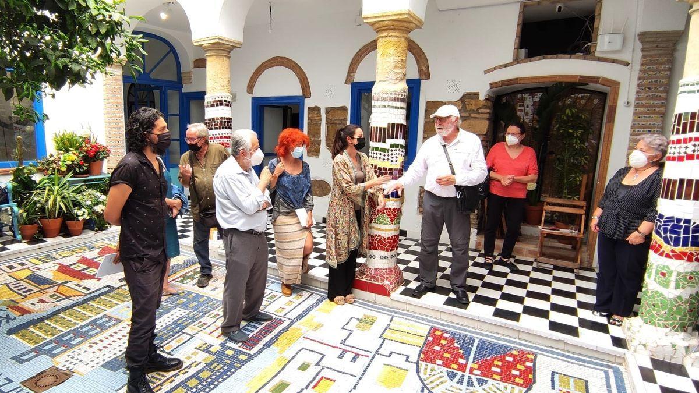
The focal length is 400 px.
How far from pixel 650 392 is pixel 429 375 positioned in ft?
4.89

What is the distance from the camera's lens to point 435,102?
6039 millimetres

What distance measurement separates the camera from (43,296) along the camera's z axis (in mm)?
4105

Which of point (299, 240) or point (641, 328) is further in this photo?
point (299, 240)

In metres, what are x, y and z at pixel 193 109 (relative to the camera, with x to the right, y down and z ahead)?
(-3.58, -2.01, 9.13)

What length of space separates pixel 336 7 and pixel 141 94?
18.5ft

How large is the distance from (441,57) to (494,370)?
4451mm

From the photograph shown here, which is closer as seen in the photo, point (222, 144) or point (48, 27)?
point (48, 27)

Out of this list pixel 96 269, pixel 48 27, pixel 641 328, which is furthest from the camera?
pixel 96 269

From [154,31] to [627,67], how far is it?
8.30 m

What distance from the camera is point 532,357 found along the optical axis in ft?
10.7

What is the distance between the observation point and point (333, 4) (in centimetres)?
651

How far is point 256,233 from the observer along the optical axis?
3.29m

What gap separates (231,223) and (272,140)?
5.86m

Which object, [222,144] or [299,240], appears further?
[222,144]

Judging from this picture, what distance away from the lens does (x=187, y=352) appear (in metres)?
3.22

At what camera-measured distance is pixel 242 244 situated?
3205 millimetres

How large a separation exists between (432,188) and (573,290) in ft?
6.71

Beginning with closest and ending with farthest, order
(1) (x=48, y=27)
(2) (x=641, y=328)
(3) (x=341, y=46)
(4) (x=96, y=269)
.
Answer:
(1) (x=48, y=27) < (2) (x=641, y=328) < (4) (x=96, y=269) < (3) (x=341, y=46)

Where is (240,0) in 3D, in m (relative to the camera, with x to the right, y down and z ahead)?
(-1.46, -2.61, 5.30)

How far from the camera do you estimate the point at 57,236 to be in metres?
5.80

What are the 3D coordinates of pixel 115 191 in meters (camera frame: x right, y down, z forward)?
(-1.44, -0.03, 2.44)

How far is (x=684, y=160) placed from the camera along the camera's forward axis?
2.91 meters
